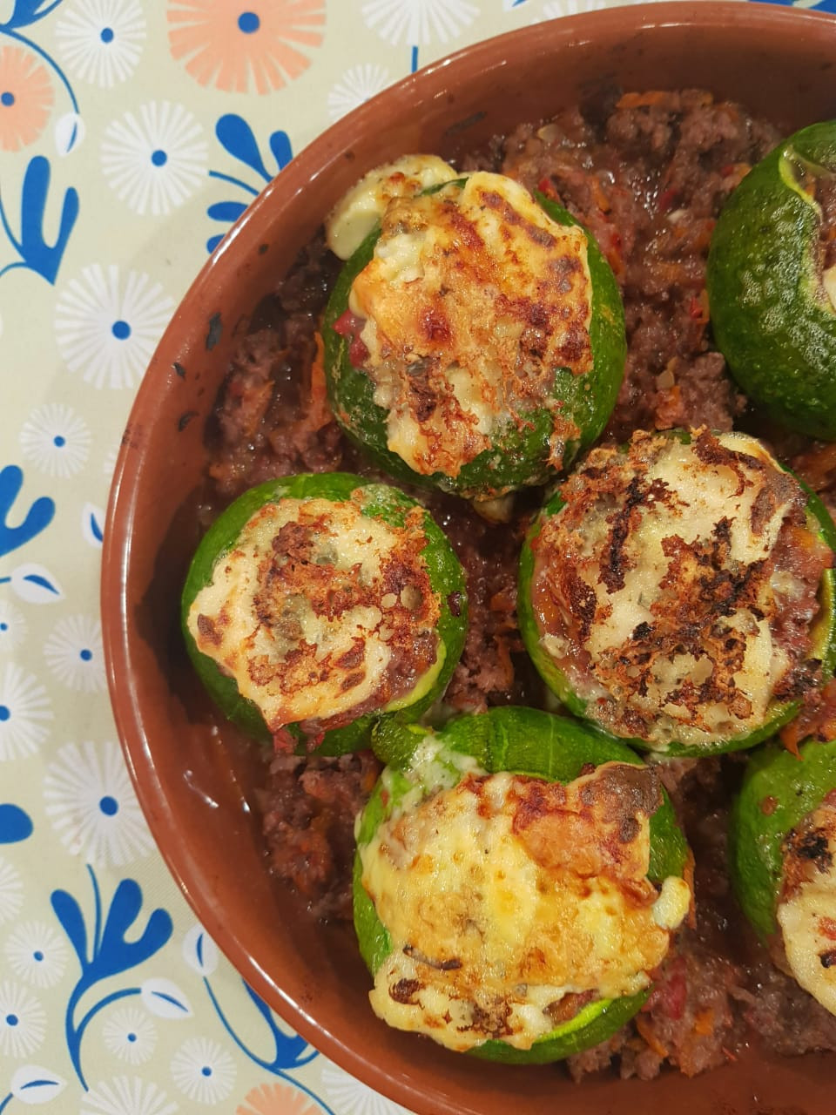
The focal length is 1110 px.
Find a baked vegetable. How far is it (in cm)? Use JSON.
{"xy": [515, 885], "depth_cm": 25.2}
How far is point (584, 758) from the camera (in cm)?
27.2
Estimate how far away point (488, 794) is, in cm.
25.9
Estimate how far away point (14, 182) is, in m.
0.34
